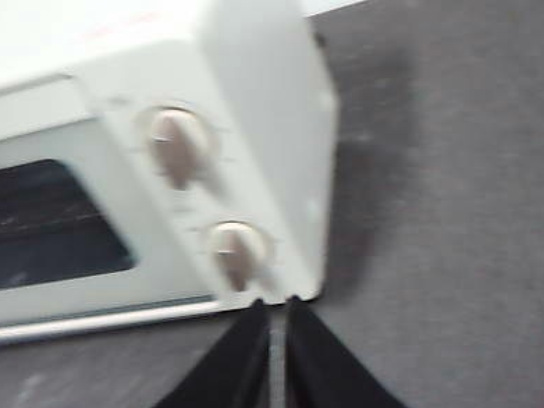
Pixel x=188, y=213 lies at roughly 334 mm from the camera.
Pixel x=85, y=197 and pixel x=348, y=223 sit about 189 mm from each other.
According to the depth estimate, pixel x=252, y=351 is 98 mm from the camera.
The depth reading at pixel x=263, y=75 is 337 mm.
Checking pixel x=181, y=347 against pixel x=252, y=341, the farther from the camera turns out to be pixel x=181, y=347.
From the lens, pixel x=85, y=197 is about 344 mm away.
